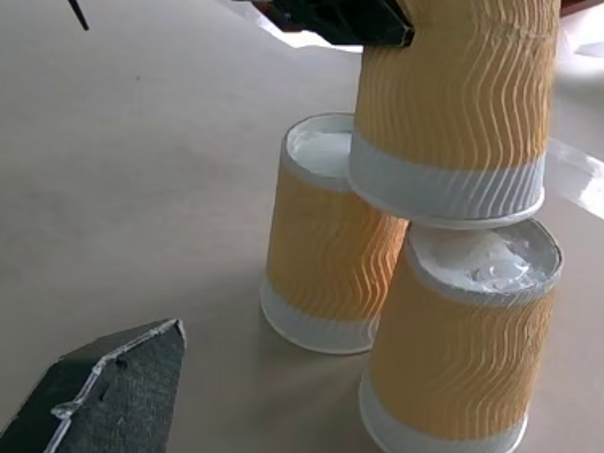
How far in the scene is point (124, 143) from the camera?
1.351 feet

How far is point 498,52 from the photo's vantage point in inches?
7.45

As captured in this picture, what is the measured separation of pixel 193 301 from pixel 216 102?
0.639 feet

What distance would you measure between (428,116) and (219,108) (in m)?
0.270

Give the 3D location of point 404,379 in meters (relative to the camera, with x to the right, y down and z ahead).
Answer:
(0.038, 0.057, 0.231)

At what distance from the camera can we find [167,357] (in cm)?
9.5

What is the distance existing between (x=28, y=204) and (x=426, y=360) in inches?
9.73

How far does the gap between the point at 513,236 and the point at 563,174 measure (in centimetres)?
21.0

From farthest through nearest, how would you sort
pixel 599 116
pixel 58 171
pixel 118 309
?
pixel 599 116, pixel 58 171, pixel 118 309

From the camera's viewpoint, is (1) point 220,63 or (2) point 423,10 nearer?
(2) point 423,10

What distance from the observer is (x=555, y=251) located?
216 mm

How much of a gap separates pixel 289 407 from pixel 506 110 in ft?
0.467

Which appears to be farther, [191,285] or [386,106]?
[191,285]

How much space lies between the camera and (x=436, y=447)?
233 mm

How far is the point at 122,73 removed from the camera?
48.5cm

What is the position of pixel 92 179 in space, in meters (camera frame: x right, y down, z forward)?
(-0.121, -0.027, 0.381)

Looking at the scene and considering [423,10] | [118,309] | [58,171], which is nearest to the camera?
[423,10]

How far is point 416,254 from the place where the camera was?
0.215 m

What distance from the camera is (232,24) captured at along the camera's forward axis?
21.88 inches

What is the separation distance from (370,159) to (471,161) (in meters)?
0.036

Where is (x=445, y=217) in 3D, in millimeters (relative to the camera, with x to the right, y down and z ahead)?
(48, -3, 209)

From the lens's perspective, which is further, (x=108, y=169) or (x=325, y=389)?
(x=108, y=169)

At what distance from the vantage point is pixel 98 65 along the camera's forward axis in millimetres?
492
